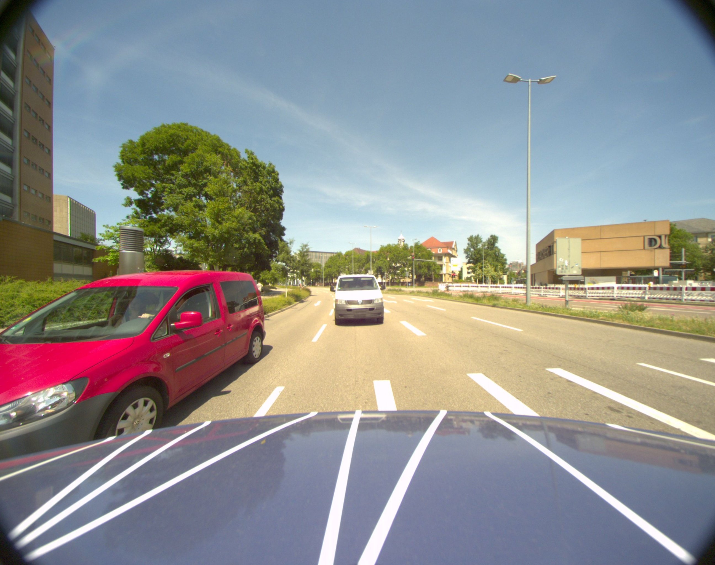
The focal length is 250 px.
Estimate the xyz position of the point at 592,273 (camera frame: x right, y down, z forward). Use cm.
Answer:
(2847, -140, 3053)

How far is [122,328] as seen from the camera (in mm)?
3607

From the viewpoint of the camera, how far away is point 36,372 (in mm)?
2119

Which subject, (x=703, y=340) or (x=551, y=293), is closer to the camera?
(x=703, y=340)

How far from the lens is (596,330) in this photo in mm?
7938

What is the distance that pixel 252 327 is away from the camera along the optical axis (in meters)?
4.91

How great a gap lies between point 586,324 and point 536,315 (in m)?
2.32

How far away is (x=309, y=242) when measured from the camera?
32117mm

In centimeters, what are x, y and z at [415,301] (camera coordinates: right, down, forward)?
(485, 134, 2135)

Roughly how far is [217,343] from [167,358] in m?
0.90

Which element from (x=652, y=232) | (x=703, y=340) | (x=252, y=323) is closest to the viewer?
(x=252, y=323)

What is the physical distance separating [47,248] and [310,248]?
70.2 ft

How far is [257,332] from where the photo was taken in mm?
5078

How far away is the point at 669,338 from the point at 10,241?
28.7 m

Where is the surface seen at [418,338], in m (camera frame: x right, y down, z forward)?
(1.76, 1.57, 7.38)

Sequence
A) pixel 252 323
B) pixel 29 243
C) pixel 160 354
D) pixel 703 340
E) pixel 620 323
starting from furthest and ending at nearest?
pixel 29 243 → pixel 620 323 → pixel 703 340 → pixel 252 323 → pixel 160 354

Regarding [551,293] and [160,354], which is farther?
[551,293]

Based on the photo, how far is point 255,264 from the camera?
3342cm

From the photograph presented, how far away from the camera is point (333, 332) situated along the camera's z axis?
878 cm

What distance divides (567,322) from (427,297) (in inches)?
604

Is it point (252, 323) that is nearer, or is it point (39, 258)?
point (252, 323)

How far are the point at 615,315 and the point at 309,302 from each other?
64.3 ft

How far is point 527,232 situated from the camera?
1323 centimetres
